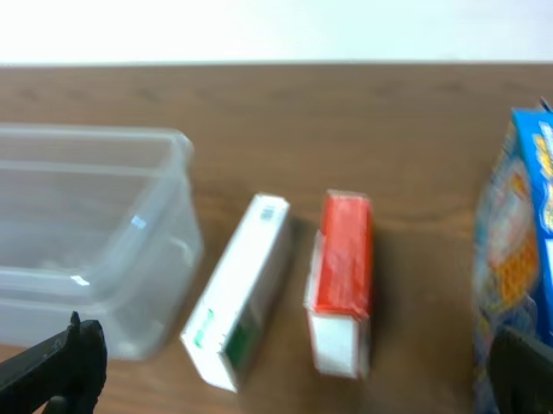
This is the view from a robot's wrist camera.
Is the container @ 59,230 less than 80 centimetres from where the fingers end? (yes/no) yes
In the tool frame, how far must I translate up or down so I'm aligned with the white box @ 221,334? 7.2 centimetres down
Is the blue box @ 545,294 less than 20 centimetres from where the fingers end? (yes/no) yes
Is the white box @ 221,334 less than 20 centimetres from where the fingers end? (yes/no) yes
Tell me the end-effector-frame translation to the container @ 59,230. 21.7 centimetres left; 8.8 centimetres down; 23.7 centimetres forward
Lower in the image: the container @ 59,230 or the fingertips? the fingertips
